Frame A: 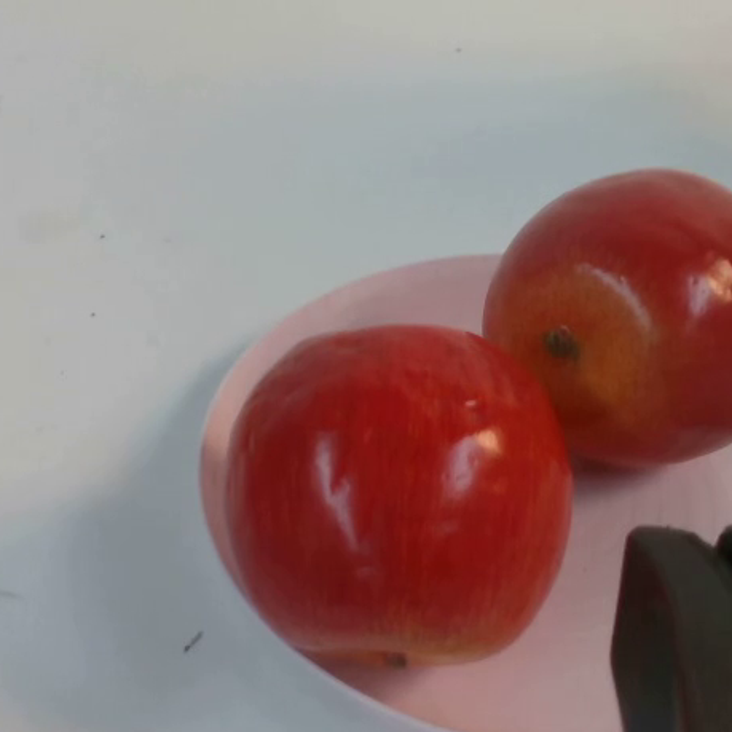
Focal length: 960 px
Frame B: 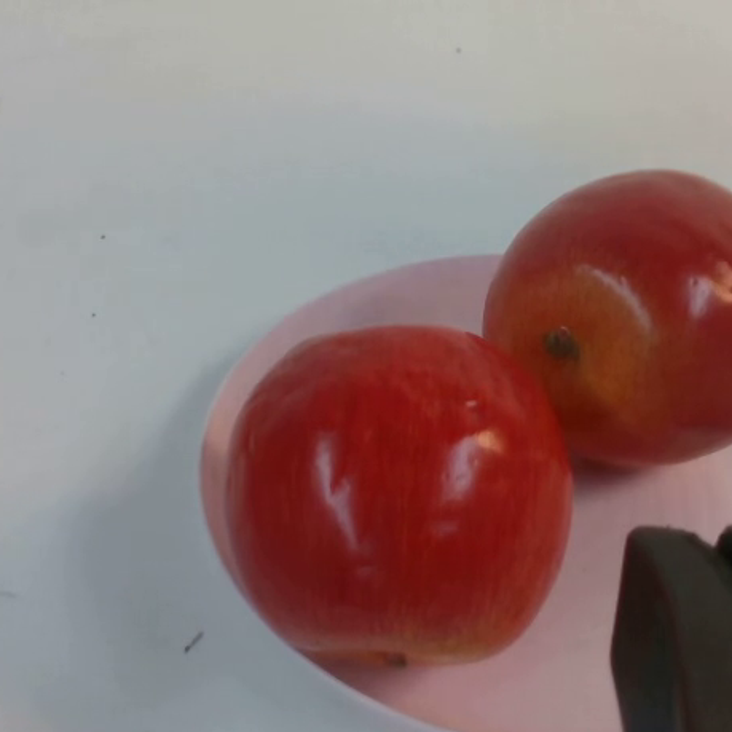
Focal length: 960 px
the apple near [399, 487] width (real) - 7.6 cm
